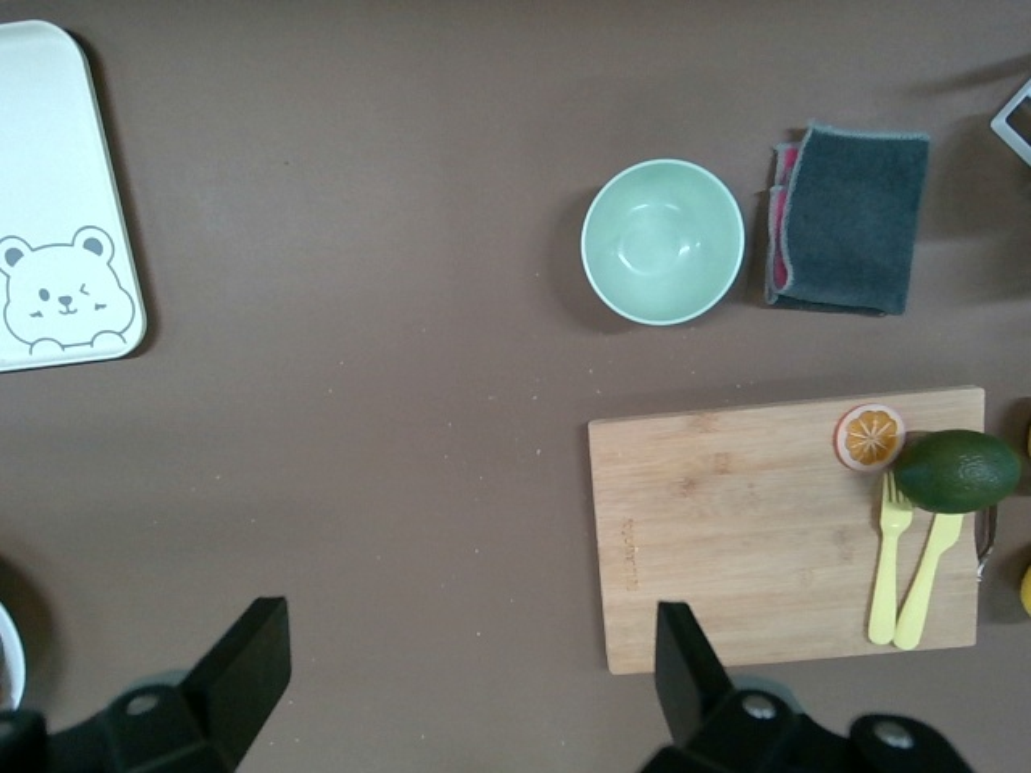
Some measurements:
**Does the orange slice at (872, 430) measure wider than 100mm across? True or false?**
False.

